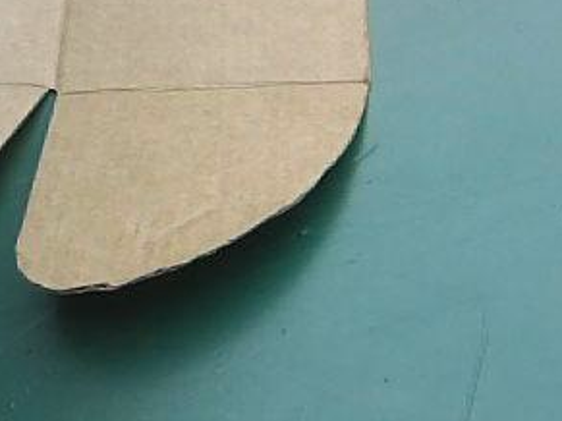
Query: Depth reading at the surface at (406, 290)? Report lengths in cm. Leave out the unit.
Result: 26.1
Query: Let me know the depth of the surface at (375, 31). Report lengths in cm. Leave out the unit.
Result: 31.1
Query: The surface at (375, 31) to the surface at (313, 315), how far? Report lengths in cm. Leave out the unit.
Result: 10.3
